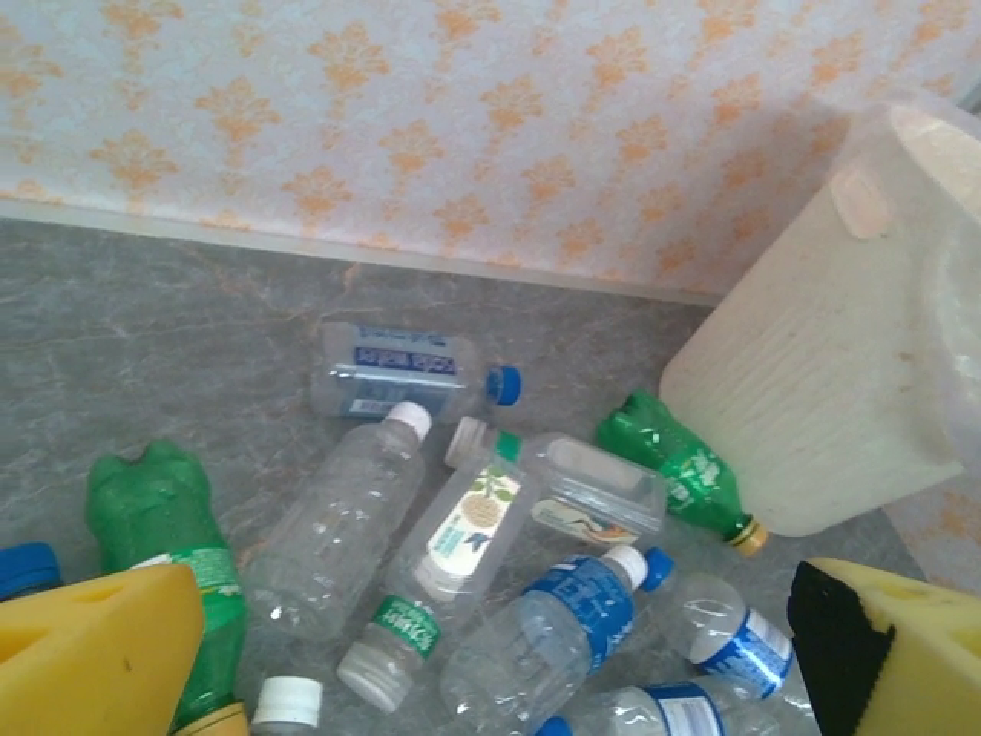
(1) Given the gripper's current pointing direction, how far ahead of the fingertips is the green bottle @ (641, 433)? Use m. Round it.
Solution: 0.36 meters
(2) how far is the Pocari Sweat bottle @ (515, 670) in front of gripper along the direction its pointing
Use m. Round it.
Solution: 0.16 meters
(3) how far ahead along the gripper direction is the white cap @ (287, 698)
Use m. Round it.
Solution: 0.12 meters
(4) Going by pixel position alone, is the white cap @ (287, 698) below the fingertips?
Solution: yes
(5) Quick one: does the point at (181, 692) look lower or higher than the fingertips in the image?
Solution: lower
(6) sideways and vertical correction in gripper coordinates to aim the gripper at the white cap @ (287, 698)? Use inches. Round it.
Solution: left by 4 inches, down by 8 inches
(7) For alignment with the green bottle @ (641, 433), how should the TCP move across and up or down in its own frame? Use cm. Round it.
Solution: right by 12 centimeters, down by 19 centimeters
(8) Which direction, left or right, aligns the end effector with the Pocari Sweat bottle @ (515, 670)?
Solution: right
